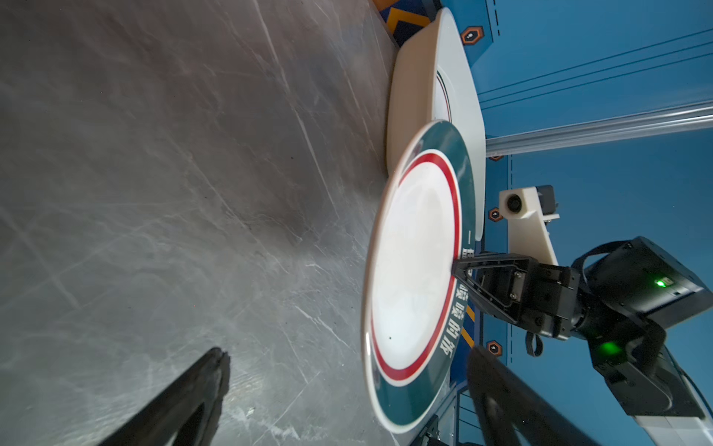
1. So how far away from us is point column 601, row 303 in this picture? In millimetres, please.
That's 266 millimetres.
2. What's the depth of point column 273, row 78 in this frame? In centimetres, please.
Looks like 24.5 centimetres.
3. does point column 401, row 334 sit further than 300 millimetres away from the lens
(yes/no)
No
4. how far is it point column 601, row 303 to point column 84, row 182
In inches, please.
Best guess: 17.7 inches.
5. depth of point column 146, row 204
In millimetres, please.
Close to 164 millimetres.
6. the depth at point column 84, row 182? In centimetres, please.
I'd say 14.1 centimetres.
